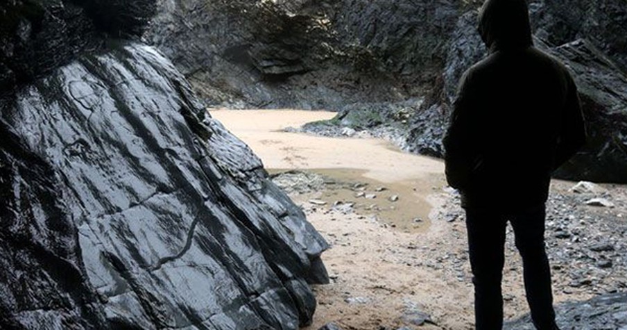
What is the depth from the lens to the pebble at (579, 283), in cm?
427.3
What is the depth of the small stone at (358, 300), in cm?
406.6
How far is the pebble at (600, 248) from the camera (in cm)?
488.3
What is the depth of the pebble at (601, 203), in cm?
619.1
